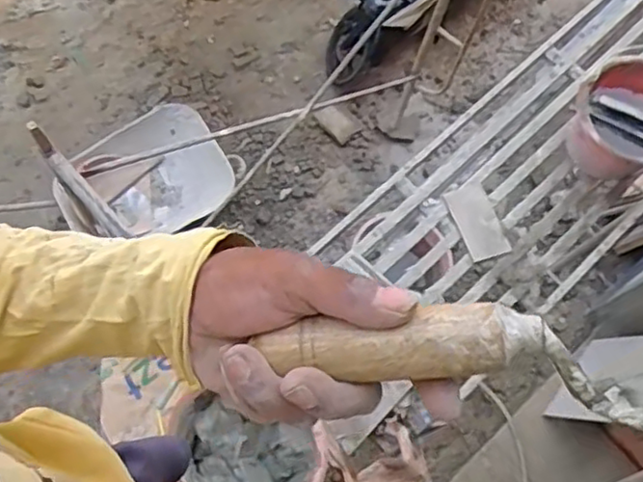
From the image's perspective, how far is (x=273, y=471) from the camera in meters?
1.220

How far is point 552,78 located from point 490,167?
12.38 inches

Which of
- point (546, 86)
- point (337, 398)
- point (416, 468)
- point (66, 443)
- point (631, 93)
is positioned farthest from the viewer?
point (546, 86)

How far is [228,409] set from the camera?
1.223 meters

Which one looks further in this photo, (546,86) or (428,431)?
(546,86)

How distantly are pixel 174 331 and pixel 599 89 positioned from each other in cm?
150.2

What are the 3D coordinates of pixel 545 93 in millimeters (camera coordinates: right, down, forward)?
(586, -388, 1783)

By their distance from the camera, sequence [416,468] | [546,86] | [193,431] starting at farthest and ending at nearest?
1. [546,86]
2. [416,468]
3. [193,431]

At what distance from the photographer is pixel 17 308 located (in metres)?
0.353

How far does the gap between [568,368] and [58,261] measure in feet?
0.868

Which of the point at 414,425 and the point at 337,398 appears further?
the point at 414,425

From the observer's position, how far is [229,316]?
0.313 m

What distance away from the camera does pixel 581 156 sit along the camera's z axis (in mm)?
1673

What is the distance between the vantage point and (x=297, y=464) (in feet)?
3.887

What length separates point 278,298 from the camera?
300 millimetres

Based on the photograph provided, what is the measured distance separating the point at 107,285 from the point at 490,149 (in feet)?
4.923

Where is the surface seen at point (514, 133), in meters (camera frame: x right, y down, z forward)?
(0.499, -0.280, 1.752)

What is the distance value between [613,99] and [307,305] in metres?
1.499

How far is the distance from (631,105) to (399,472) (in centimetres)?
99.0

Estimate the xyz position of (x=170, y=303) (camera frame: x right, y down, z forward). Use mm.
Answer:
(-78, 32, 329)

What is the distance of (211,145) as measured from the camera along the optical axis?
2.176m

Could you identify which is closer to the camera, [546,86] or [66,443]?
[66,443]

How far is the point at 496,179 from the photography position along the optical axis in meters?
1.670
